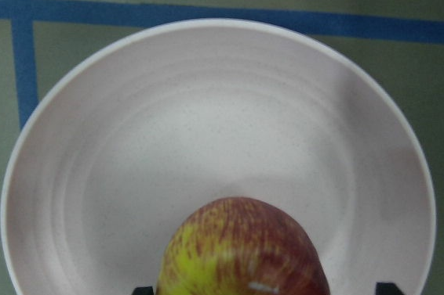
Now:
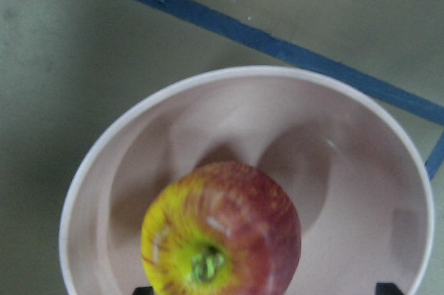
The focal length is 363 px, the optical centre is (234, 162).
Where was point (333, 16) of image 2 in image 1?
out of view
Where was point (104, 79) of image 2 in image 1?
out of view
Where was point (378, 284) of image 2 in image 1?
on the gripper
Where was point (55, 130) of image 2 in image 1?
out of view
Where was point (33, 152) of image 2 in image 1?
out of view
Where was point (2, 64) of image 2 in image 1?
out of view
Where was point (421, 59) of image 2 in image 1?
out of view
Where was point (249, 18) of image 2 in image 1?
out of view
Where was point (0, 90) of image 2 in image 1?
out of view
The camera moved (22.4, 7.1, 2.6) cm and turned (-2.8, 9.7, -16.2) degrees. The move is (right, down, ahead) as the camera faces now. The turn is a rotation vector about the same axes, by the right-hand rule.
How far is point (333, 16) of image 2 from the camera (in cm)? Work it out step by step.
Match in image 1: out of view, so can't triangulate
Estimated depth ~ 18.6 cm
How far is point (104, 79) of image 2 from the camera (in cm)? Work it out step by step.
Match in image 1: out of view, so can't triangulate
Estimated depth ~ 18.6 cm
